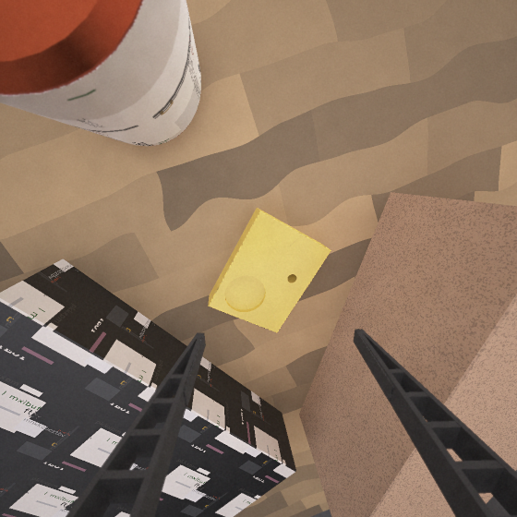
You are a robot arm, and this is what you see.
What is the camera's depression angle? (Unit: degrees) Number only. 68
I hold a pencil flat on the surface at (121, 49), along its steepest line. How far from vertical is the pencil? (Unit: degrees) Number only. 1
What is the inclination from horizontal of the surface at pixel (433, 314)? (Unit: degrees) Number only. 90
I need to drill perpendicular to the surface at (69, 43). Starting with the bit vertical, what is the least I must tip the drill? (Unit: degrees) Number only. 45
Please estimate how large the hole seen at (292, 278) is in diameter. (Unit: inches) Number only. 0.3
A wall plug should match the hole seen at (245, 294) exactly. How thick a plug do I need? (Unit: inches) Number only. 1.2
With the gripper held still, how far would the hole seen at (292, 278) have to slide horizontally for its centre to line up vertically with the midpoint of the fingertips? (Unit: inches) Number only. 1.0
